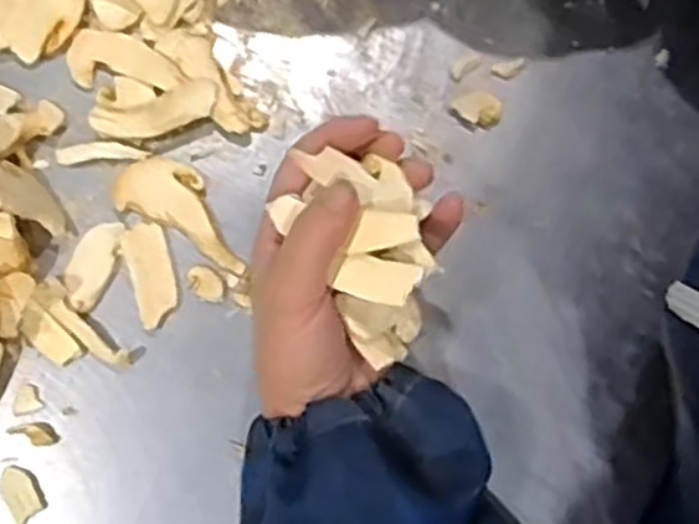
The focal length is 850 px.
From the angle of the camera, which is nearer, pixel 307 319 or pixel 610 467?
pixel 307 319

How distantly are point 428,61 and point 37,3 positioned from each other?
19.8cm

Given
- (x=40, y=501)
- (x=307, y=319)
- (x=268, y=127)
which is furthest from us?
(x=268, y=127)

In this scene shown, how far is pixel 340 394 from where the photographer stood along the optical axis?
340mm

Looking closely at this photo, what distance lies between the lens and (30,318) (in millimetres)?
390

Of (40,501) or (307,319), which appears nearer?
(307,319)

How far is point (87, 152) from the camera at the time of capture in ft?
1.35

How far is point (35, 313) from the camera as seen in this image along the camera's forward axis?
0.39 m

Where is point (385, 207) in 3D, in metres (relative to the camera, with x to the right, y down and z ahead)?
(0.014, -0.021, 0.332)

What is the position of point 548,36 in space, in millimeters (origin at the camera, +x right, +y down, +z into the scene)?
(101, -115, 438)

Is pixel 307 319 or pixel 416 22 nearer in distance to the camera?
pixel 307 319

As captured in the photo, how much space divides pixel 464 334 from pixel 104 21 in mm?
238

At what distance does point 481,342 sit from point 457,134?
10.3 centimetres

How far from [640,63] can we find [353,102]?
14.6 cm

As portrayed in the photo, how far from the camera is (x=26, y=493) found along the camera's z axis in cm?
37.9

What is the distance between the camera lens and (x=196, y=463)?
390mm

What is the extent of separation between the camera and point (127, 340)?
39.6 centimetres

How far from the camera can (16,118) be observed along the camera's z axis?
0.41m

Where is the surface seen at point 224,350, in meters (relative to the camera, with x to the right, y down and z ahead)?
(-0.059, 0.042, 0.400)

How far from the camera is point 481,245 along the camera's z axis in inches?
16.32

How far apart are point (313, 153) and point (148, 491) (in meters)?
0.18

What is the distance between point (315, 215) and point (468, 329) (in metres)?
0.12

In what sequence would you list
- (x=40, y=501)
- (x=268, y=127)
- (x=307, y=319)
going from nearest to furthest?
(x=307, y=319), (x=40, y=501), (x=268, y=127)
